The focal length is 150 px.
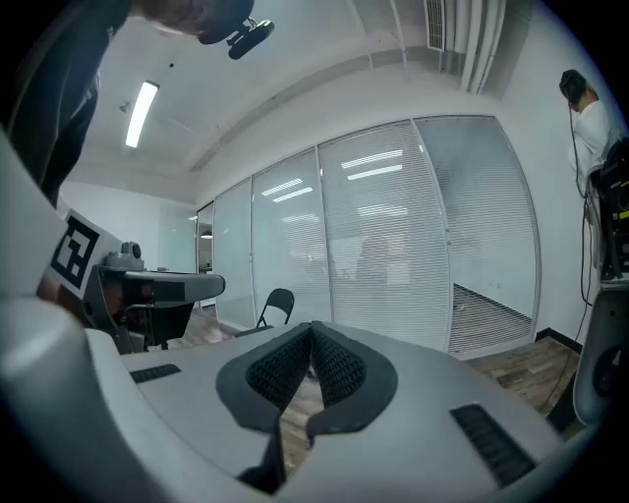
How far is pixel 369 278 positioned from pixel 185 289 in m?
1.474

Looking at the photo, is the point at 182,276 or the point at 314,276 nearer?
the point at 182,276

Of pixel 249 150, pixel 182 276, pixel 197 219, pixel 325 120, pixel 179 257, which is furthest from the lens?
pixel 197 219

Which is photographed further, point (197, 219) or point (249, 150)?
point (197, 219)

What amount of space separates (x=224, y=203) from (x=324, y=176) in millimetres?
2046

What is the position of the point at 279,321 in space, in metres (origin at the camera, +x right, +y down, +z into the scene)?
(-0.465, 0.995, 1.848)

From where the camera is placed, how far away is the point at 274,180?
198.2cm

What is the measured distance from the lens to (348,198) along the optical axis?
1.517 meters

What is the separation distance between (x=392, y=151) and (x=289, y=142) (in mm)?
1411

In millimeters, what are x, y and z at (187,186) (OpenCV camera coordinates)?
(-3376, -1644, 3067)

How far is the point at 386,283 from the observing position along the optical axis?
4.340 feet

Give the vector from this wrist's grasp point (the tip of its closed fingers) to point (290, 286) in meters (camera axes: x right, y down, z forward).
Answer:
(-0.286, 0.423, 1.678)

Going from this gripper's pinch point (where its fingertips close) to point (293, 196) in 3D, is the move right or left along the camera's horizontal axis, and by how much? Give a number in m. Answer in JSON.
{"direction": "left", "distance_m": 0.257}

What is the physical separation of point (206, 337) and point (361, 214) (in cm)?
284.8

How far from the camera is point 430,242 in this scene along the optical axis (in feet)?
3.786

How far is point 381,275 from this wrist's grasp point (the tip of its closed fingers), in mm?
1422

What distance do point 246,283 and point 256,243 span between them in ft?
2.154

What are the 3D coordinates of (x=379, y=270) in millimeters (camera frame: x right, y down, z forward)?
(635, 221, 1359)

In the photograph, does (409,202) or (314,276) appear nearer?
(409,202)

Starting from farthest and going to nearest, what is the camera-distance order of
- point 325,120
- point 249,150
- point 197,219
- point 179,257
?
point 197,219 > point 179,257 > point 249,150 > point 325,120

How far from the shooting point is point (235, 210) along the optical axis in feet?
7.701

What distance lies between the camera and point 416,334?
3.780ft

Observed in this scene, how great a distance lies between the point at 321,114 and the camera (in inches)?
65.31

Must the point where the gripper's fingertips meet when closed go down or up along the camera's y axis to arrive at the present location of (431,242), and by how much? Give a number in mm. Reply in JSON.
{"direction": "up", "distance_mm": 105}

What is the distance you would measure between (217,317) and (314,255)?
2.534m

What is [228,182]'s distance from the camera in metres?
2.505

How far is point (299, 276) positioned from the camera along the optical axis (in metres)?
1.734
